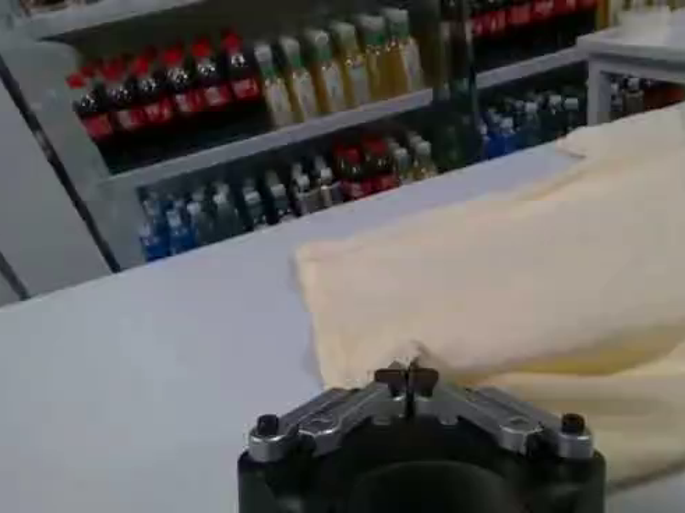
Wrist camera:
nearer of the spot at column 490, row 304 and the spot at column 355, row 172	The spot at column 490, row 304.
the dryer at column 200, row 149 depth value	Not in view.
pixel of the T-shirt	column 586, row 237
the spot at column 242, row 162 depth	1.423 m.
